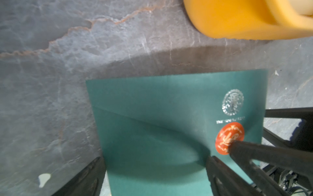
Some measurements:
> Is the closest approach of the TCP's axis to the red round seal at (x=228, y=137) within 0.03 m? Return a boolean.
false
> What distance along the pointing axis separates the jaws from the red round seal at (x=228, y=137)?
11 mm
